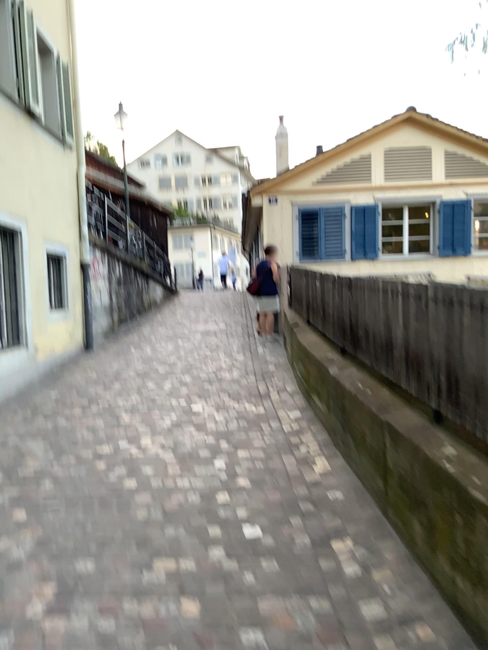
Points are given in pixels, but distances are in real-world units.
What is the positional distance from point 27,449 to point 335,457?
7.24ft

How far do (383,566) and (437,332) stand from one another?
109 centimetres

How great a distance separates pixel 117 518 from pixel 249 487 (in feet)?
2.73

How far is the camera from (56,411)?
4949mm

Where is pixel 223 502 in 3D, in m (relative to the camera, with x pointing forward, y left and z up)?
(3.13, 0.11, -1.08)

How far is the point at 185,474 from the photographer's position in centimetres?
350

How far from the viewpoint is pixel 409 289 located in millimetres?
2742

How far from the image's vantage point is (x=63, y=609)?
7.15 feet

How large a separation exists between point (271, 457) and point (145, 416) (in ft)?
4.63

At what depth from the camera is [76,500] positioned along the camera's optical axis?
3117 mm

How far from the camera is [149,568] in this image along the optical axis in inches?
97.3

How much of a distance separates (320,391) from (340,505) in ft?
4.64

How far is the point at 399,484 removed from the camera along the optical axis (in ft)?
8.47

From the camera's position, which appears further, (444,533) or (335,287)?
(335,287)

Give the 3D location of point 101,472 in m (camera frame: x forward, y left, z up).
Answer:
(3.51, 0.92, -1.01)

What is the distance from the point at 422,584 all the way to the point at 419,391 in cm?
86

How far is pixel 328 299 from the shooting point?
4.55 meters

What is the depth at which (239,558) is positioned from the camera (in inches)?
101

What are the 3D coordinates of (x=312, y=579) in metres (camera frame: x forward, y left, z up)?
(2.41, -0.31, -1.17)
